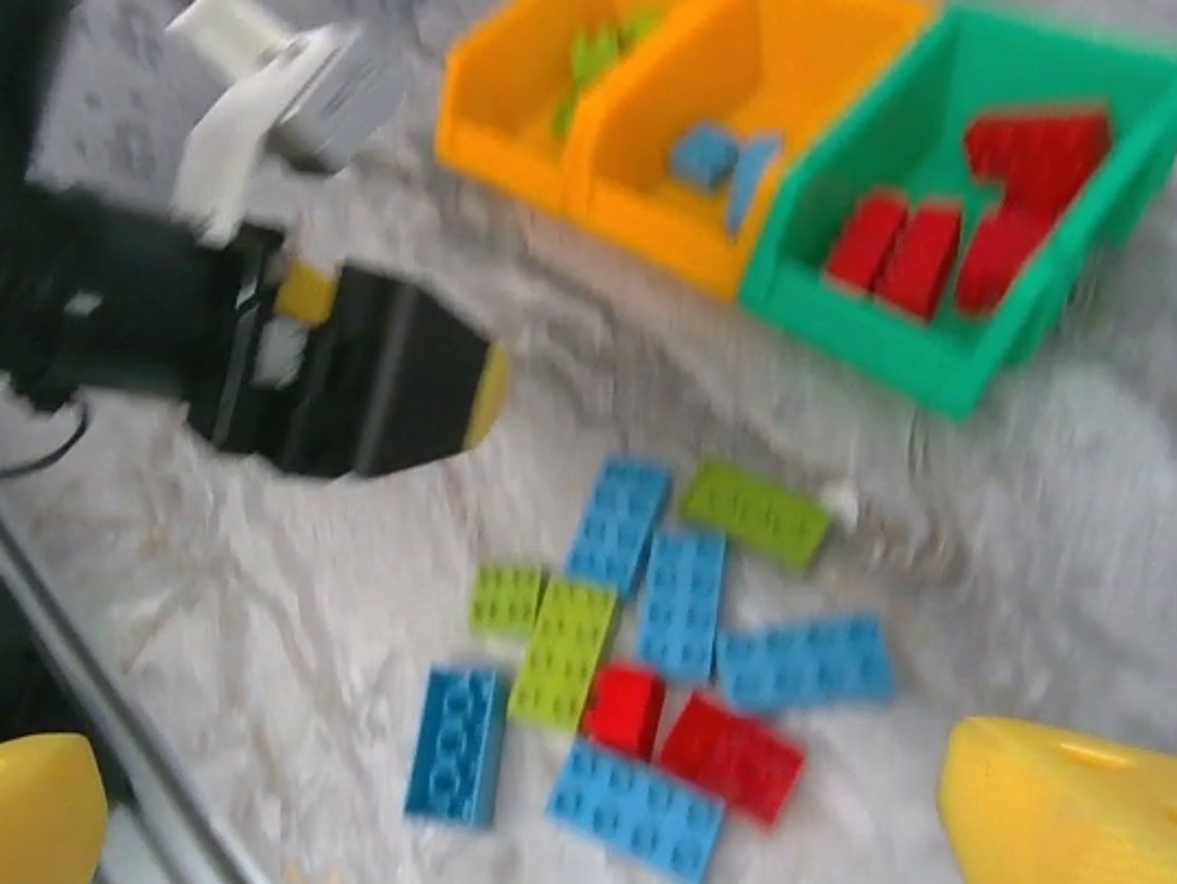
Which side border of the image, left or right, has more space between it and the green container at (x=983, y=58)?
left
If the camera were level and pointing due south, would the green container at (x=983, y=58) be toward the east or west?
west
